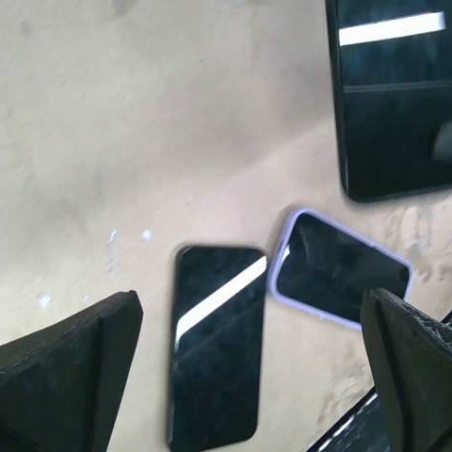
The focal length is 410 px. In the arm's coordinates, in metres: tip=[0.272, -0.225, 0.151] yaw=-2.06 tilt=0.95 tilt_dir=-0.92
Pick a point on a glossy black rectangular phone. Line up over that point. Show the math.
Glossy black rectangular phone: pixel (407, 44)
Spot straight below the gripper: (153, 266)
Offset right in the picture ~ 0.079 m
Offset up in the picture ~ 0.111 m
Picture right, in the arm's axes = (cos(yaw), sin(yaw)) = (cos(-2.06), sin(-2.06)) = (-0.470, -0.883)
Picture up, in the arm's axes = (-sin(yaw), cos(yaw)) = (0.883, -0.470)
Move = offset right * picture right + offset up * picture up = 0.079 * (-0.470, -0.883) + 0.111 * (0.883, -0.470) = (0.061, -0.122) m
Goal = tip + move = (0.272, -0.225) + (0.061, -0.122) = (0.333, -0.347) m
Length of the move = sqrt(0.061**2 + (-0.122)**2) = 0.136 m
Lined up before the move (within 0.02 m)? 0.136 >= 0.02, so no
